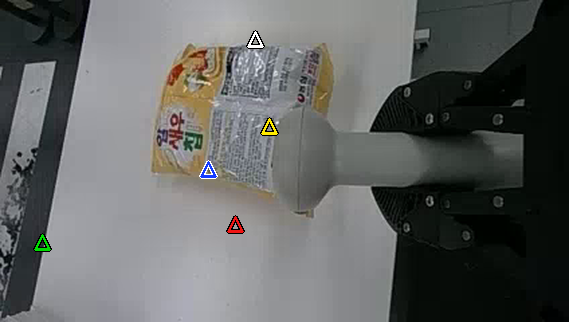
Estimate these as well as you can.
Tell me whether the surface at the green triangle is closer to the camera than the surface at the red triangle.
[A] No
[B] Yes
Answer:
A
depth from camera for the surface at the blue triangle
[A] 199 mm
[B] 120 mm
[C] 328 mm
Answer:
C
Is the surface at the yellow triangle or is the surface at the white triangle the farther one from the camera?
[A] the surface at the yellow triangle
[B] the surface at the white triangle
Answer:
B
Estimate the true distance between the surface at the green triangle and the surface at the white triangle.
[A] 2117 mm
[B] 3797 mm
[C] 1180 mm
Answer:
A
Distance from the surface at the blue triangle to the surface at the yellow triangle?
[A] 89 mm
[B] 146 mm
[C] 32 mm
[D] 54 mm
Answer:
A
